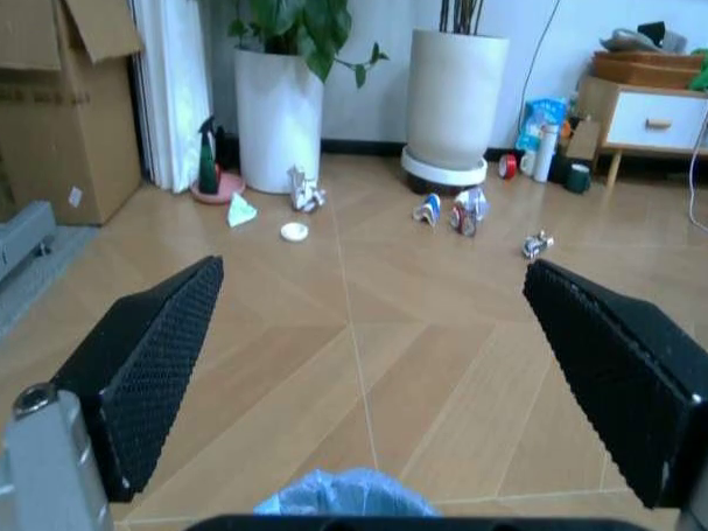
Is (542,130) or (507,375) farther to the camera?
(542,130)

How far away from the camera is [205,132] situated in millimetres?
1324

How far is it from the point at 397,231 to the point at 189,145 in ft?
2.705

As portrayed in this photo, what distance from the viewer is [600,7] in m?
1.908

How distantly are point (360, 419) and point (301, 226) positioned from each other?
0.663 metres

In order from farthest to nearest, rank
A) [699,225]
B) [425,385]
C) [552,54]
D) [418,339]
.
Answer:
1. [552,54]
2. [699,225]
3. [418,339]
4. [425,385]

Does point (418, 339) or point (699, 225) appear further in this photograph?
point (699, 225)

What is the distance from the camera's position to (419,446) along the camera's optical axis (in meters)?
0.685

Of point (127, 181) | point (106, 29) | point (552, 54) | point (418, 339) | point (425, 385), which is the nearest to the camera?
point (425, 385)

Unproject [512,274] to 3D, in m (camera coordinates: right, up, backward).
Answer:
(0.498, -0.021, -1.184)

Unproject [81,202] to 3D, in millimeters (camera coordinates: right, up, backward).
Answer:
(-852, 148, -1131)

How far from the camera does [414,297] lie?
41.17 inches

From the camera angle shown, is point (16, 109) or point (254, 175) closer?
point (16, 109)

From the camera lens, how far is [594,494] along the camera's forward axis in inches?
25.33

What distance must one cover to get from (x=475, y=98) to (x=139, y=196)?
131.2 cm

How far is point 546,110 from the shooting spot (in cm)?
195.5

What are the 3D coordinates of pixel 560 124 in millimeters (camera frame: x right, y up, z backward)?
(1063, 546, -1940)

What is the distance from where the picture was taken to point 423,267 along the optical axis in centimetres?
116.8

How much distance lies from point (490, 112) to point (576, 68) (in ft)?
2.750

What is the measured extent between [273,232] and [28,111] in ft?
2.413

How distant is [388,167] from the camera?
1.873 m

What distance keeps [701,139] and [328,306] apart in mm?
2122

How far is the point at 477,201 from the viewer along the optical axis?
1459 millimetres
